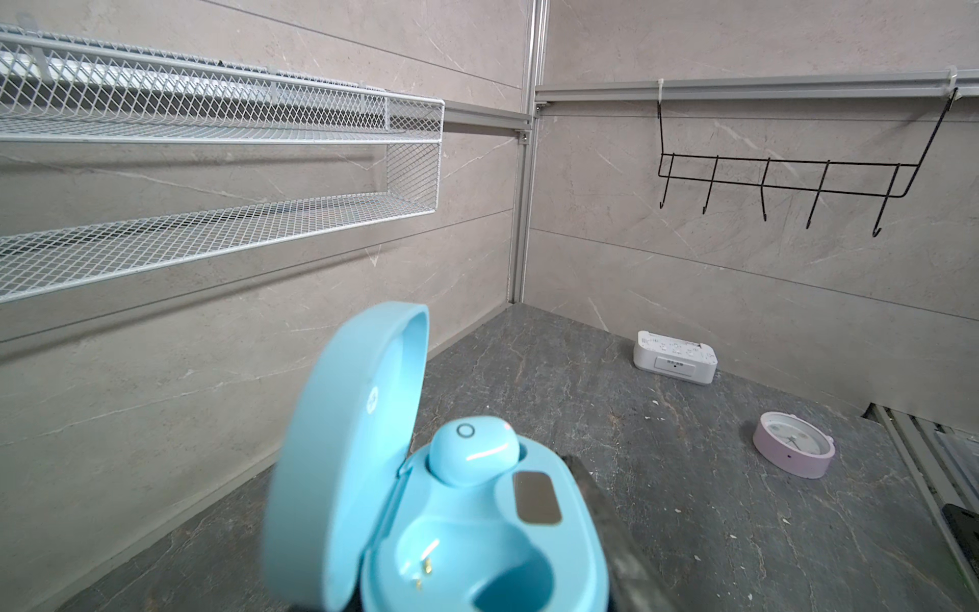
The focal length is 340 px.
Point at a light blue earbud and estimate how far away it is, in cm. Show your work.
Pixel: (474, 451)
Opposite edges: (428, 457), (518, 444)
Size in pixels = sqrt((518 - 428)^2 + (457 - 444)^2) = 91 px
True size: about 2.2 cm
Distance = focal length * true size / size in pixels = 340 * 2.2 / 91 = 8.2 cm
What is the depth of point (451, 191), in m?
0.666
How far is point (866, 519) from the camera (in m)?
0.418
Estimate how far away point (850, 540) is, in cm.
39.3
